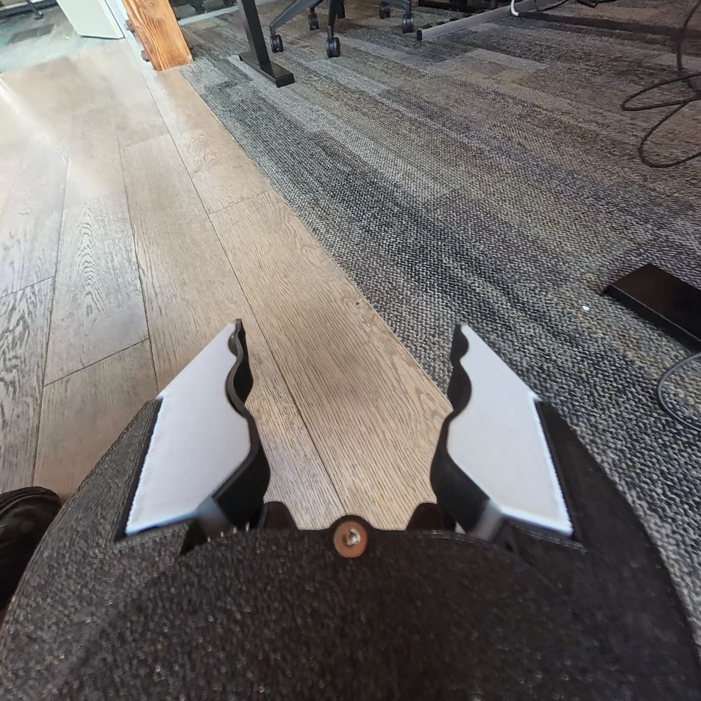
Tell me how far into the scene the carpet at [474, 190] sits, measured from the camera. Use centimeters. 61.1 cm
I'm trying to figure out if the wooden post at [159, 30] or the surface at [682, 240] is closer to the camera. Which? the surface at [682, 240]
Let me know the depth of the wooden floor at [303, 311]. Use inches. 18.7 in
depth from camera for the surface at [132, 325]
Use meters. 0.503 m
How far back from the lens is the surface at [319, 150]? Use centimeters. 79.1 cm
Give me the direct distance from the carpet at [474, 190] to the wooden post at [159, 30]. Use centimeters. 180.5 cm
